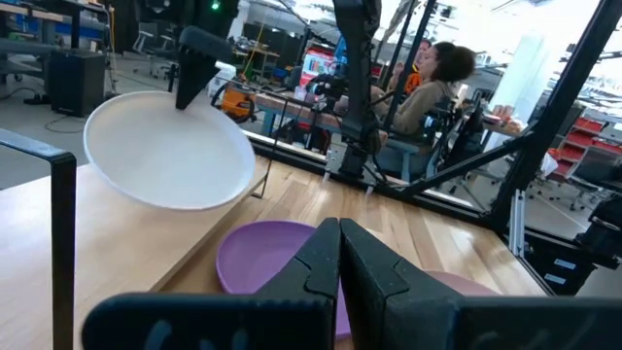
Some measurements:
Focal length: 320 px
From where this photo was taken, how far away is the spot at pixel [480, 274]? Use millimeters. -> Approximately 527mm.
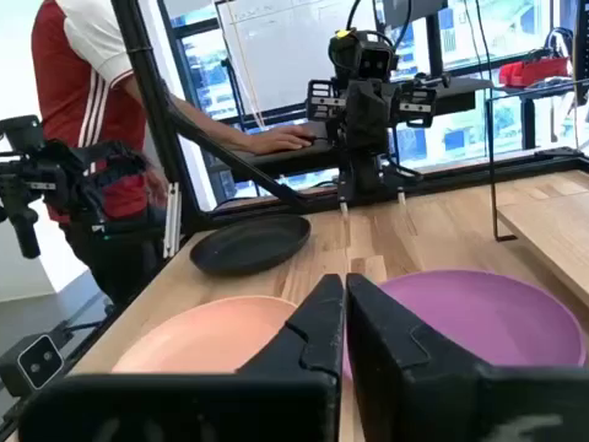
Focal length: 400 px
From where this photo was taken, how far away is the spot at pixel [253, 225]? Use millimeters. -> Approximately 723mm.
